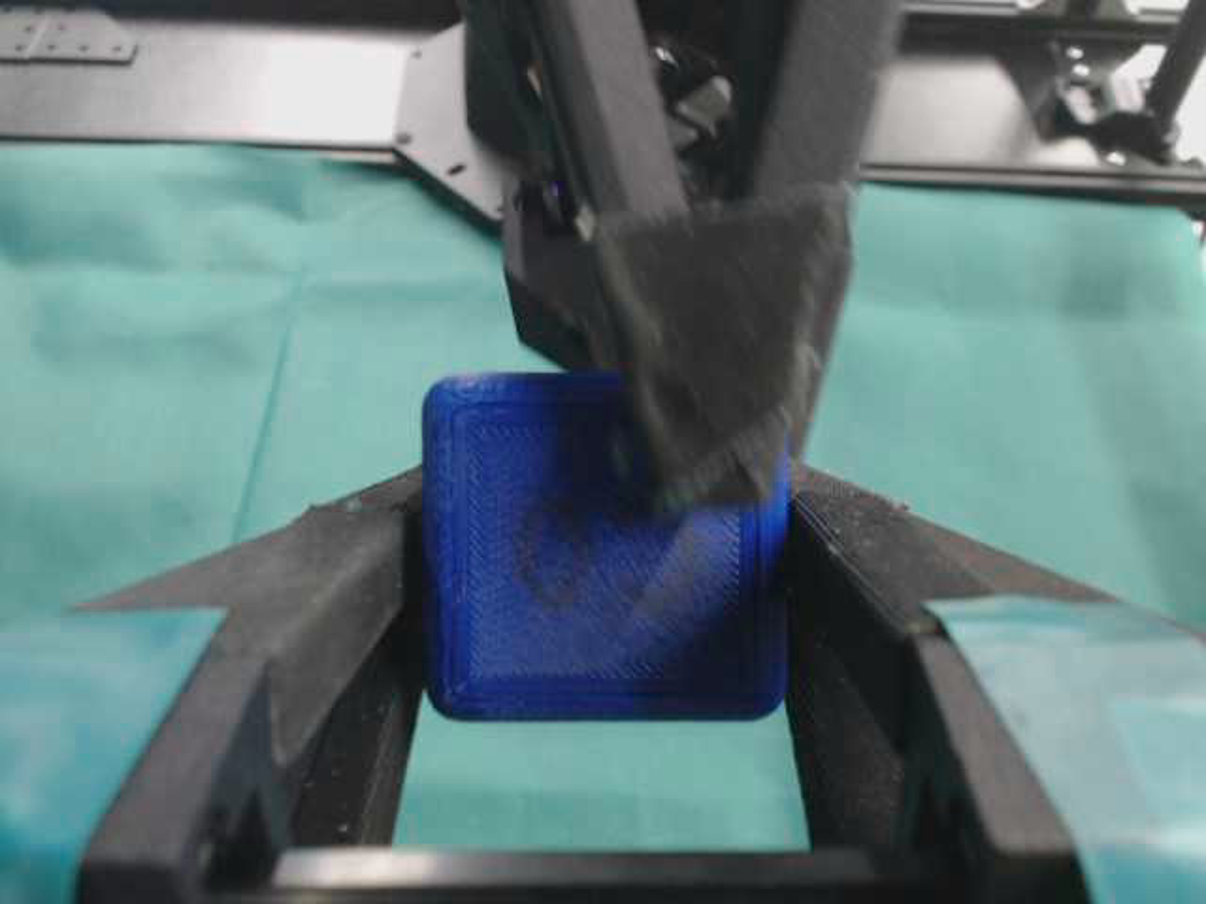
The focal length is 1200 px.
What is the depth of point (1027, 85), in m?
0.740
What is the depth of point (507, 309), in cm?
60.0
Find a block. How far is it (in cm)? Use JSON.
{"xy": [566, 584], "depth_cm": 14.0}
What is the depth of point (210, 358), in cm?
57.5
